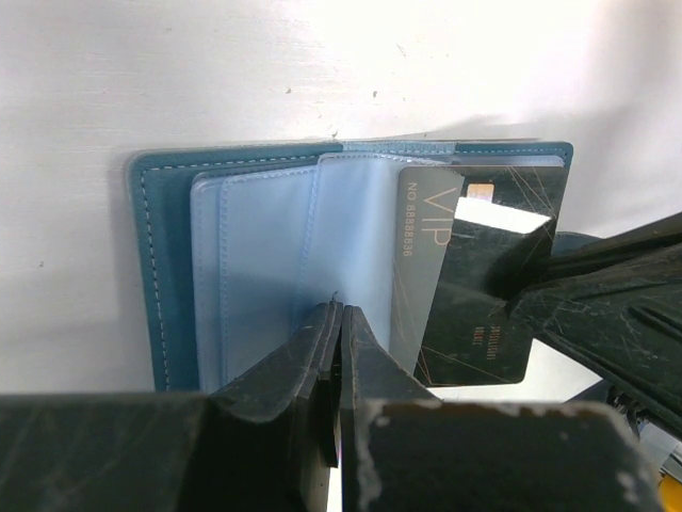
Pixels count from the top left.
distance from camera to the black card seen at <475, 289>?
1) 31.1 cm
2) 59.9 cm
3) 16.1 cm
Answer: 3
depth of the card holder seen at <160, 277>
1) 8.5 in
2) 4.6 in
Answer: 2
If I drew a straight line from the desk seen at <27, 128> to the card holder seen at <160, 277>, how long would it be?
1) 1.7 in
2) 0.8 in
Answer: 1
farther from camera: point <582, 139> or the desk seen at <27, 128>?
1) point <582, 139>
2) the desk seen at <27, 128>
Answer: 1
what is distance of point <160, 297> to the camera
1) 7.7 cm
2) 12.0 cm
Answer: 2
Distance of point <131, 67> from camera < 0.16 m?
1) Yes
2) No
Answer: 1
